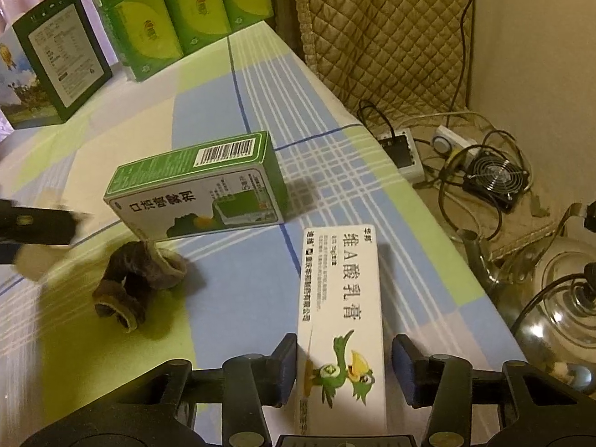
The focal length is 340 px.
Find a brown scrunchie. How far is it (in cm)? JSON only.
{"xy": [137, 278], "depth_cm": 18.0}
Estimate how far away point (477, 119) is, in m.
0.74
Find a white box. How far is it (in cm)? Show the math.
Position in the image: (342, 310)
Endpoints: (297, 330), (382, 330)
Apparent size = 382 − 297 = 85 px
Actual size ≈ 3.4 cm
Depth = focal length × actual size ÷ apparent size = 340 × 3.4 ÷ 85 = 13.6 cm
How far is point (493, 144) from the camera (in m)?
0.70
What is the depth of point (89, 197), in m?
0.26
